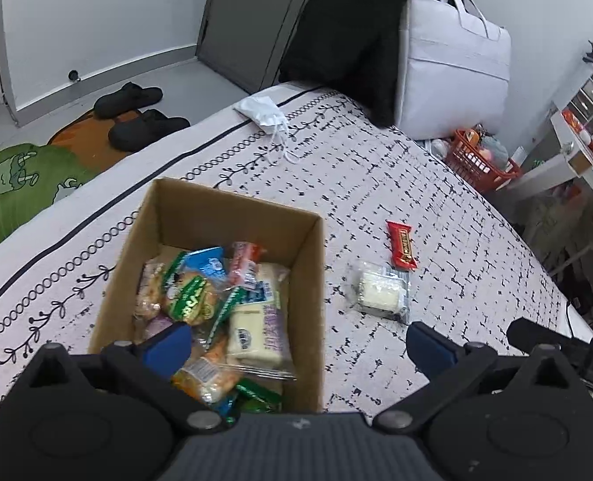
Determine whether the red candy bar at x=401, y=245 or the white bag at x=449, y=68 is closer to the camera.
The red candy bar.
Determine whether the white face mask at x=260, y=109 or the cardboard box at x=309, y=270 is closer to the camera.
The cardboard box.
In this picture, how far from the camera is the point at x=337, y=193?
Approximately 43.3 centimetres.
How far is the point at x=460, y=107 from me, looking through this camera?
Approximately 56.2 centimetres.
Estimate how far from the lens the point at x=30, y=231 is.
Approximately 27.0 centimetres.
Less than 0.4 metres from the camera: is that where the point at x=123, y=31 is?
No.
